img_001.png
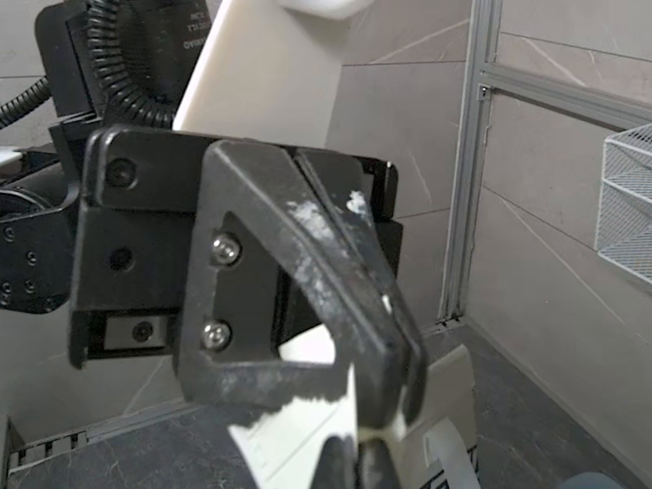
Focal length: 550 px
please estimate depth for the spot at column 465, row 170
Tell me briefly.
Somewhere near 94.7 cm.

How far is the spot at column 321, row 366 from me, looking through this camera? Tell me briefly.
About 10.7 cm from the camera.

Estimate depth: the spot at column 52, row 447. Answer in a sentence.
The spot at column 52, row 447 sits about 77.4 cm away.

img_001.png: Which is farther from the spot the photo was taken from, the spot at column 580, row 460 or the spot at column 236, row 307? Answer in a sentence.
The more distant is the spot at column 580, row 460.

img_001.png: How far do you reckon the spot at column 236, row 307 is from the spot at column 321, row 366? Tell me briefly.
Around 4.1 cm.

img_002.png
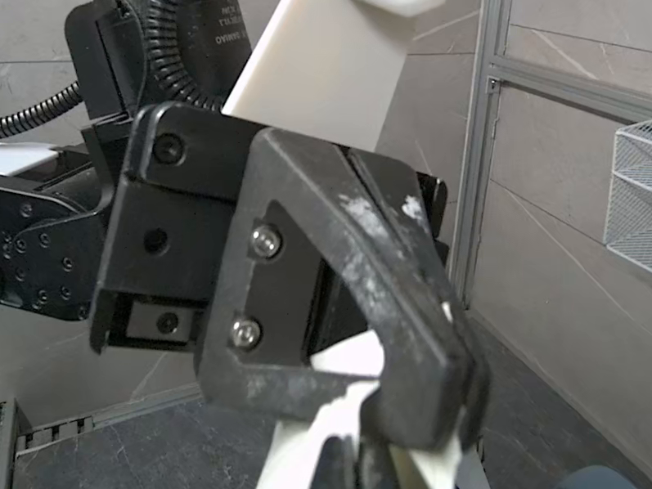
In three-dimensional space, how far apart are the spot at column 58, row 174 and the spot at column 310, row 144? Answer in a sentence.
They're about 17.2 cm apart.

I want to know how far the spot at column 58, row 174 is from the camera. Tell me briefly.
25.6 cm from the camera.

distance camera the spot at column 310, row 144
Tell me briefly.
Around 13.0 cm.

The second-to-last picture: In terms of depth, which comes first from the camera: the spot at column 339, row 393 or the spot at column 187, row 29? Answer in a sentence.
The spot at column 339, row 393 sits closer.

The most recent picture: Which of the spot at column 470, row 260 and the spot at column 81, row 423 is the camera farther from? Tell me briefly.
Probably the spot at column 470, row 260.

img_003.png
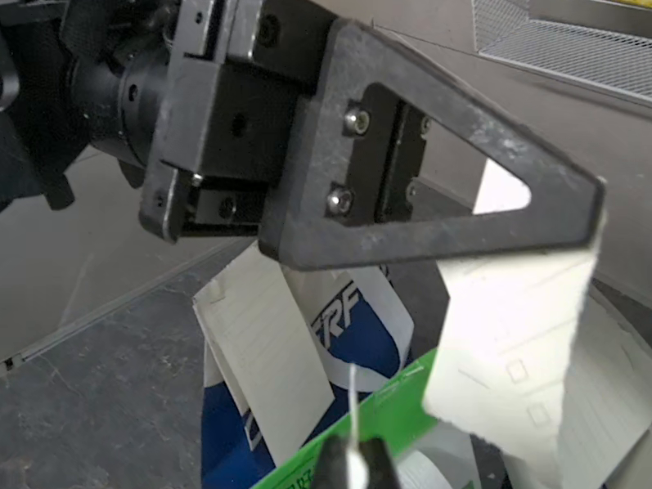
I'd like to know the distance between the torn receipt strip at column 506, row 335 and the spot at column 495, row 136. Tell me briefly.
Roughly 4.6 cm in a straight line.

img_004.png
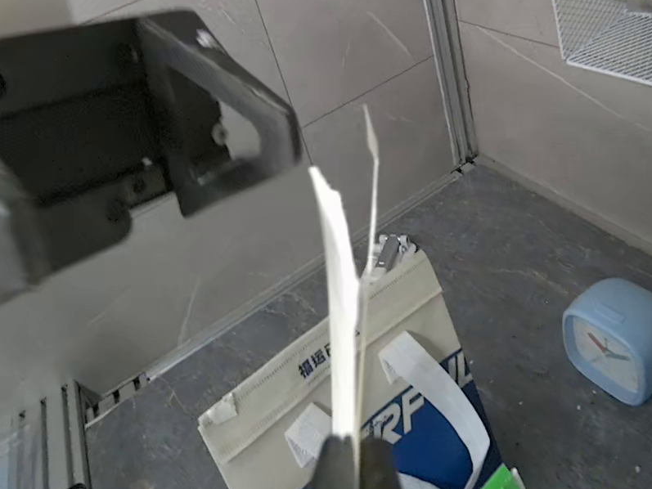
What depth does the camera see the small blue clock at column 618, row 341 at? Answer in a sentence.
It's roughly 52.9 cm from the lens.

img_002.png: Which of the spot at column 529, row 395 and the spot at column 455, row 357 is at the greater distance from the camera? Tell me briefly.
The spot at column 529, row 395, by depth.

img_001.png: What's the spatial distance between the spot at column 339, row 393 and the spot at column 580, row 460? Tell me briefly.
76.2 cm

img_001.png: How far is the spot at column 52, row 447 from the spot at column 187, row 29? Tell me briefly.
approx 70.6 cm

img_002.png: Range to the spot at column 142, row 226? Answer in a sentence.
It's 13.6 cm away.

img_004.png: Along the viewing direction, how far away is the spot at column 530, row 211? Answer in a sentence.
It's roughly 80.8 cm from the lens.

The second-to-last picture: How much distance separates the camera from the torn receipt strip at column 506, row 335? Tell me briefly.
13.7 cm, roughly.

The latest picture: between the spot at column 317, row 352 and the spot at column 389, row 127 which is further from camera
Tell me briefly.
the spot at column 389, row 127

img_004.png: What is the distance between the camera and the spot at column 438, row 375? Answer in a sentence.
That's 43.3 cm.

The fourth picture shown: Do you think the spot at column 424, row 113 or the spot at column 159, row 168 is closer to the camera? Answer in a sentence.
The spot at column 159, row 168 sits closer.

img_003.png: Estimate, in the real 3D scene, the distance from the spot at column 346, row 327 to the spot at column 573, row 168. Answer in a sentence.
My estimate is 38.5 cm.

